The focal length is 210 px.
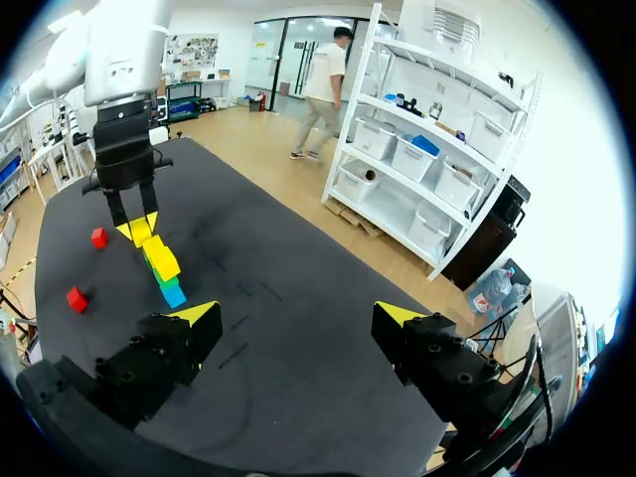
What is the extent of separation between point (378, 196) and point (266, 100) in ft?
10.20

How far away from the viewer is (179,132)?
1898mm

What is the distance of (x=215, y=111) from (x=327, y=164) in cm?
255.1

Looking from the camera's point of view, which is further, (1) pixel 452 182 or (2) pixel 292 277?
(1) pixel 452 182

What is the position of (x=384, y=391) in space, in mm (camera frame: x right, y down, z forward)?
(120, 242, 234)

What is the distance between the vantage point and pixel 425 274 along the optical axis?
1.39m

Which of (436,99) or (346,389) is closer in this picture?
(346,389)

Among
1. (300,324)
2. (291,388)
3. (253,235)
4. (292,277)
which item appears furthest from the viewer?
(253,235)

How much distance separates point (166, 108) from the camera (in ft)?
6.52

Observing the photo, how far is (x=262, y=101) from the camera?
333.5 centimetres

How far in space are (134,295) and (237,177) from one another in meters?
0.41

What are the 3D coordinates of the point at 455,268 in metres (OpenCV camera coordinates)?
(1.163, 0.287, 1.301)

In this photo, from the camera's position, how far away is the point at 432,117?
3.307 feet

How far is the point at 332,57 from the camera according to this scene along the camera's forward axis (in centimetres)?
135.8

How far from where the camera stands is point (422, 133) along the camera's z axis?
1.31 m

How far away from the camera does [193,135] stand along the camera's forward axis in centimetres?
229.8

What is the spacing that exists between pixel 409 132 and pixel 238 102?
3.50 meters

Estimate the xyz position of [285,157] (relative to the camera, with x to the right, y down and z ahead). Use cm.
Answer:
(-21.3, -82.4, 223.1)

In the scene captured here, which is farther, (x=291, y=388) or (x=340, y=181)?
(x=340, y=181)

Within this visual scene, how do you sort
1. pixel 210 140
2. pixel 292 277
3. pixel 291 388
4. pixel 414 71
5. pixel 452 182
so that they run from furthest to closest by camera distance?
pixel 210 140
pixel 414 71
pixel 452 182
pixel 292 277
pixel 291 388

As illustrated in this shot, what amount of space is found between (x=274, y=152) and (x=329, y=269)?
2.16 m

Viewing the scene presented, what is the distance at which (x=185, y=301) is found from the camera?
28.2cm

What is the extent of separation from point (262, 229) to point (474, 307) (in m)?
1.67
